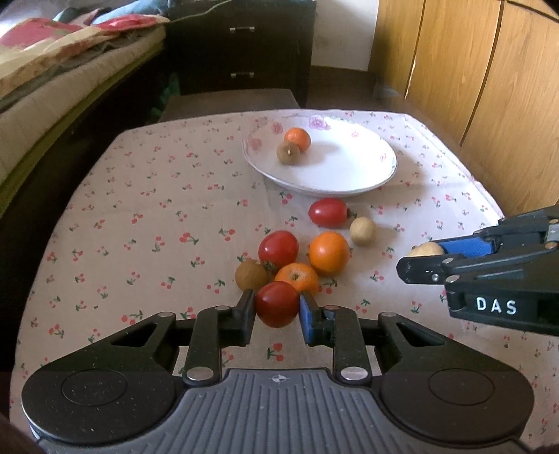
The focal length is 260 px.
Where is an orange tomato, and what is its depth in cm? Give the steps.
Location: (297, 278)
Endpoints: (281, 268), (320, 286)
Span in the image = √((320 − 281)² + (286 − 268)²) = 43 px
Physical span ≈ 3.2 cm
Distance = focal length × physical span ÷ span in the image = 260 × 3.2 ÷ 43 = 19.3 cm
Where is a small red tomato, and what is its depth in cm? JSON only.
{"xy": [277, 304], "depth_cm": 14.2}
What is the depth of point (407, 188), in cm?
30.0
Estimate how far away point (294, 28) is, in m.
0.766
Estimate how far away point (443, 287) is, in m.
0.208
